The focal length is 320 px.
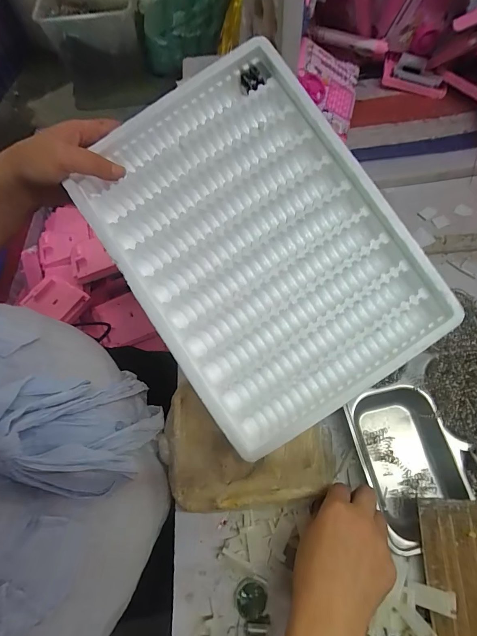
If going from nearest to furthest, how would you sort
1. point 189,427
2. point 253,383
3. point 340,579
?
point 340,579 < point 253,383 < point 189,427

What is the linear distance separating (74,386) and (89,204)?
0.193m

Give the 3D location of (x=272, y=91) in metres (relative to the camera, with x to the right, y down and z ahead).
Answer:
(0.038, -0.233, 0.346)

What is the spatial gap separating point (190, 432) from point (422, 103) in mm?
744

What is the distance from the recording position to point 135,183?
14.21 inches

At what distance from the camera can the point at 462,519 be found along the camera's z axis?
307mm

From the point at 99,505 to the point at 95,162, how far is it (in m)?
0.311

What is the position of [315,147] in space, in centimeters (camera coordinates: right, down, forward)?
(8.0, -17.1, 33.1)

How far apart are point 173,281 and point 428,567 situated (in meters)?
0.394

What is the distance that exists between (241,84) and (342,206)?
0.549 ft

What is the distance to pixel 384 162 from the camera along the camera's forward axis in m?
0.572

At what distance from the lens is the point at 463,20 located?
51.0cm

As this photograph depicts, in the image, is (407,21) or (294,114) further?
(407,21)

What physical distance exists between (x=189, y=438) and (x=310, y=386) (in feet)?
0.541

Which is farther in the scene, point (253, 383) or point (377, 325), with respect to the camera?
point (253, 383)

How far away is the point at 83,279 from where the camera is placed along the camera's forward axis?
89.3 cm

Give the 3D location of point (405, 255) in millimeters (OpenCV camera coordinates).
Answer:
(164, -60, 305)

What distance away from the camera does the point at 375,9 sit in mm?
544

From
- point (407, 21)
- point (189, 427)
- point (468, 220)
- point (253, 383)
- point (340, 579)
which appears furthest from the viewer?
point (407, 21)

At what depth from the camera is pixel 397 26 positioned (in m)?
0.596

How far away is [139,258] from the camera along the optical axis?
356mm

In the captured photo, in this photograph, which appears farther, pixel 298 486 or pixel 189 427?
pixel 189 427

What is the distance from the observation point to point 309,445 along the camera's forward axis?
14.82 inches
